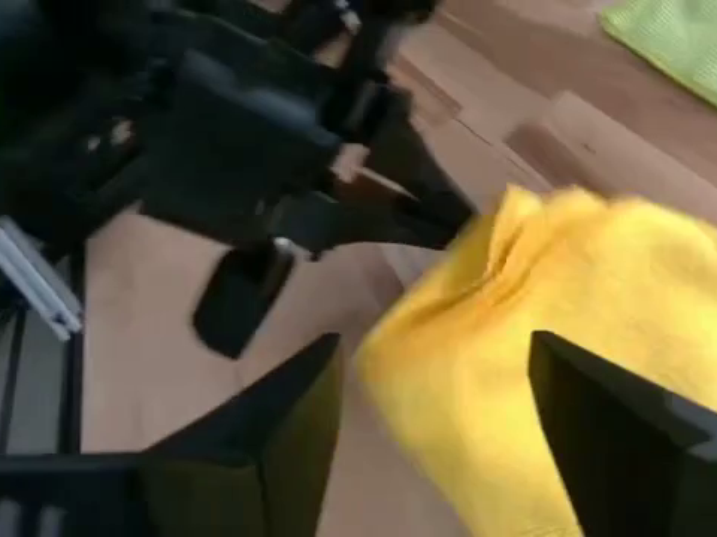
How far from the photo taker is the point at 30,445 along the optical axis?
1.125ft

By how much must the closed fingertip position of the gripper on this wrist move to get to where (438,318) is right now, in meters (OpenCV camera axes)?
(0.015, 0.002, 0.094)

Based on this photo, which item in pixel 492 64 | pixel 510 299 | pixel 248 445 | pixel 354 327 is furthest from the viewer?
pixel 492 64

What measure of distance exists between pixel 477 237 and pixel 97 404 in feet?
0.901

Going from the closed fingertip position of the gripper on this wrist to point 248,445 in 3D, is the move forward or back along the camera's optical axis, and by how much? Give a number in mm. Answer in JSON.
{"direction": "back", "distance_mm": 48}

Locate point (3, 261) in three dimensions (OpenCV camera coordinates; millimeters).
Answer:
(-265, -5, 381)

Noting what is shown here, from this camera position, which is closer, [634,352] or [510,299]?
[634,352]

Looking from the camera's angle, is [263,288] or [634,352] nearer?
[634,352]

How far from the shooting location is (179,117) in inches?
5.99

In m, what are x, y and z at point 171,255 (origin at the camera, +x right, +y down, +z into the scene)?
(-0.142, -0.010, 0.379)

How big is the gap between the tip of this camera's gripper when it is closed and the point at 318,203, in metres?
0.093

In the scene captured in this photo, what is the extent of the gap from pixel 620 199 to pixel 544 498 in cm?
13.3

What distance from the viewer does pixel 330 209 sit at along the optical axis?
0.186 m

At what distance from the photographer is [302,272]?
0.293 metres

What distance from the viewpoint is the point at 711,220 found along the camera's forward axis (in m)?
0.186

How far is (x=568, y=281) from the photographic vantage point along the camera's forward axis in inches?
7.63

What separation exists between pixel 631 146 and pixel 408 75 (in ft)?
0.563

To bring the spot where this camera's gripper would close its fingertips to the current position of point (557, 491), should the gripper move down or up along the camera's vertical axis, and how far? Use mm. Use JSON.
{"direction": "down", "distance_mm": 58}

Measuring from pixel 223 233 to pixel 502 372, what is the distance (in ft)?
0.393

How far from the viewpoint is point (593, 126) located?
238 millimetres

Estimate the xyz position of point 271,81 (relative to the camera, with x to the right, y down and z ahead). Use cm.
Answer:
(-2.7, -5.8, 15.3)

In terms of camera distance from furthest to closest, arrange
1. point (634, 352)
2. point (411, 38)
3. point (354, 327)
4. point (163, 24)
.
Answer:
1. point (411, 38)
2. point (354, 327)
3. point (634, 352)
4. point (163, 24)

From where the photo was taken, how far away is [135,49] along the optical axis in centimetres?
14.4

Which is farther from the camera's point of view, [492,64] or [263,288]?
[492,64]

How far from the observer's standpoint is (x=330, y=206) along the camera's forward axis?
18.5 centimetres

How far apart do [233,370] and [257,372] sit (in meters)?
0.018
